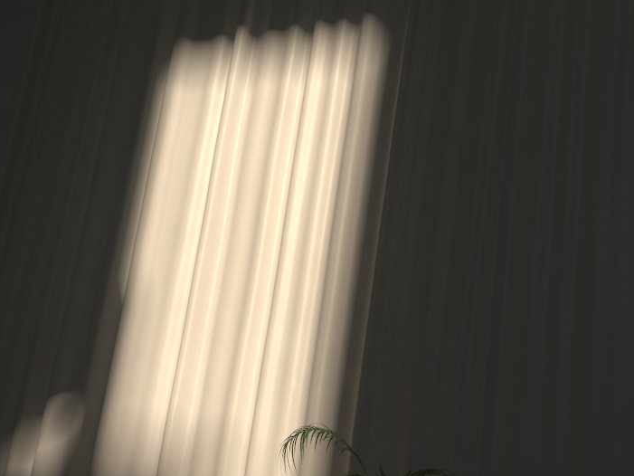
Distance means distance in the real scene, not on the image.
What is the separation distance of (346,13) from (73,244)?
2.75 metres

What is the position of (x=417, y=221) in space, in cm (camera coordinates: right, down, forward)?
(64, -10, 517)

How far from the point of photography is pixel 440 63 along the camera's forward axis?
5.54 metres

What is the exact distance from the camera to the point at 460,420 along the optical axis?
4.58 metres

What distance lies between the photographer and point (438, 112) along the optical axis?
17.7ft

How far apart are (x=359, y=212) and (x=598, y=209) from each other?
151 centimetres

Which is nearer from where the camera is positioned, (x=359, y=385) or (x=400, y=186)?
(x=359, y=385)

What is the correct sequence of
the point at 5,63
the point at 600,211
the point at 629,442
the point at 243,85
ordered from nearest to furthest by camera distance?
the point at 629,442 < the point at 600,211 < the point at 243,85 < the point at 5,63

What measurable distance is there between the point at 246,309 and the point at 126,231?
1.33 metres

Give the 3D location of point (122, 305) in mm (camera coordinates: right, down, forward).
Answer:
(-1439, 498, 5856)

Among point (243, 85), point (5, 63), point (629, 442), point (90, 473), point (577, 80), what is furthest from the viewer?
point (5, 63)

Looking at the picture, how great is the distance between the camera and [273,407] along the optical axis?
5.11 m

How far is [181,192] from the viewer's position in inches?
238

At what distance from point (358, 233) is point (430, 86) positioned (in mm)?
1092

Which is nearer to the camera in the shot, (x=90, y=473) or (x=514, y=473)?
(x=514, y=473)

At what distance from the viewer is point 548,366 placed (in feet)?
14.8

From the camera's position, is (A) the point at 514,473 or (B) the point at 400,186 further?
(B) the point at 400,186

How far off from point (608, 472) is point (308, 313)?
6.89 ft

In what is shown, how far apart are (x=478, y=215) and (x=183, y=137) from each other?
97.4 inches

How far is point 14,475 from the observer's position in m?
5.76

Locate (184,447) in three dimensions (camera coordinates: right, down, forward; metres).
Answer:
(-0.91, 1.43, 5.30)

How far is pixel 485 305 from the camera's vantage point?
15.5ft

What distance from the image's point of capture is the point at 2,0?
7.67 meters
